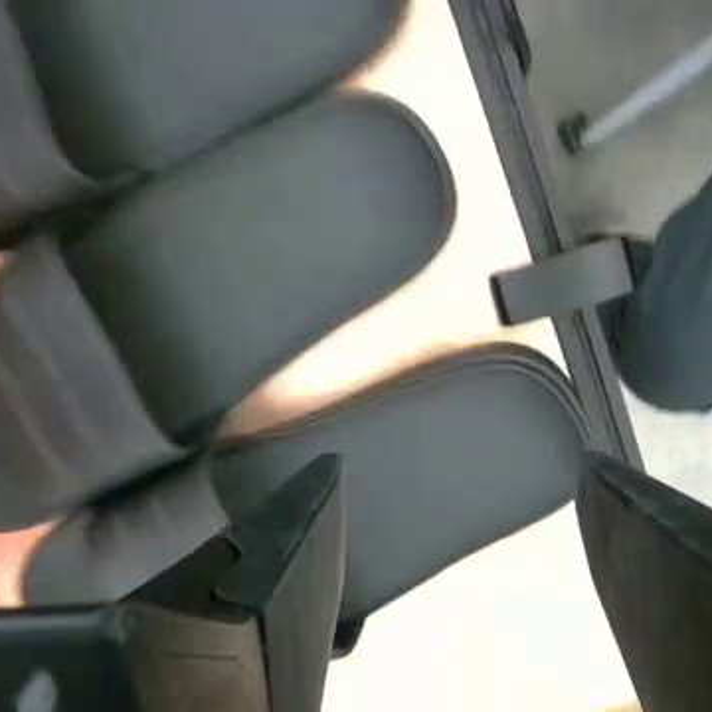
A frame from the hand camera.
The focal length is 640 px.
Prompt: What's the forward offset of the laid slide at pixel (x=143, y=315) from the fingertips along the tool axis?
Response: 6.4 in

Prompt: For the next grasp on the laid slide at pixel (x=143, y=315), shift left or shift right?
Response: left

